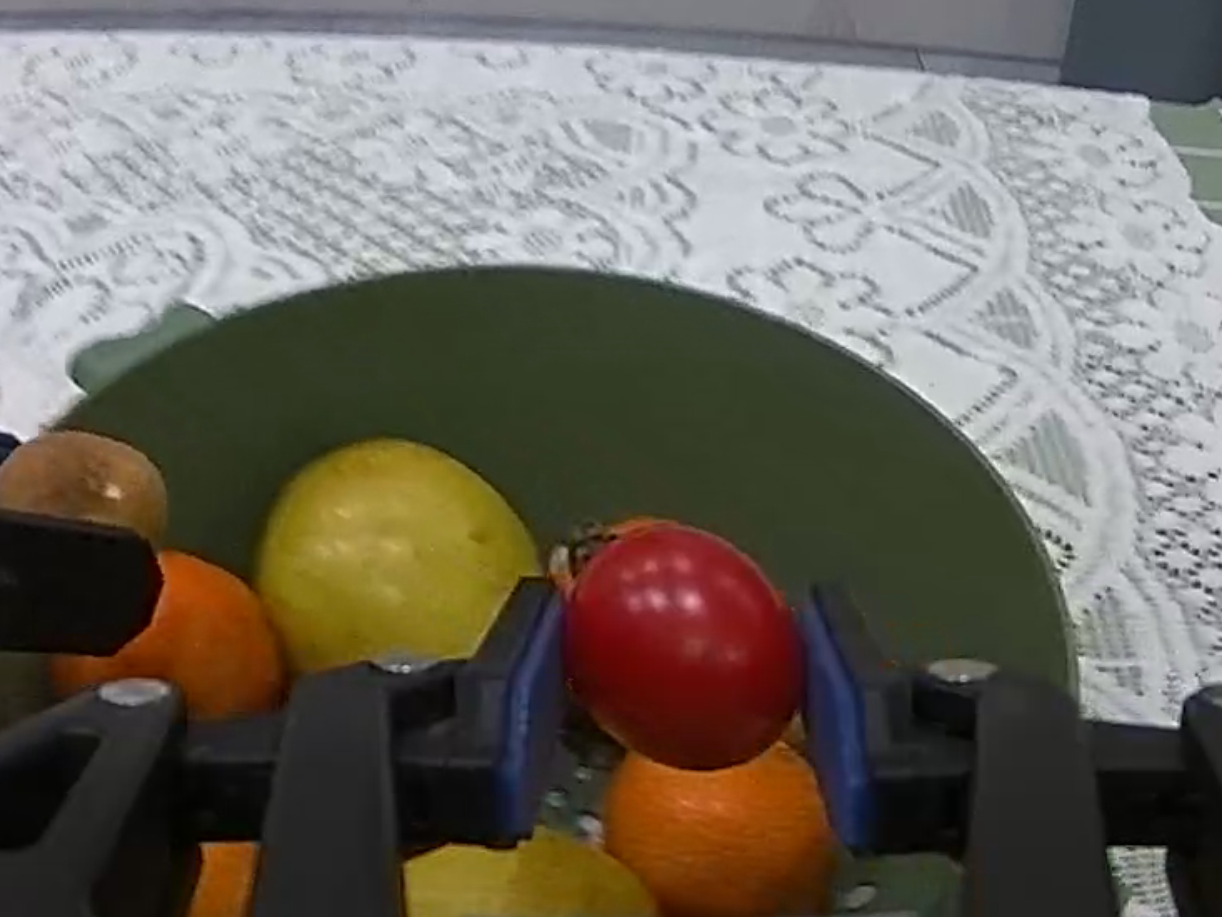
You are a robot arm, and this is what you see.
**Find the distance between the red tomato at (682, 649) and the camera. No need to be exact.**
It's 13 cm away.

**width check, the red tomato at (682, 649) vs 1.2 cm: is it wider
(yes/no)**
yes

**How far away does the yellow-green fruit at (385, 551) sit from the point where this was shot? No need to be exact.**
That's 24 cm.

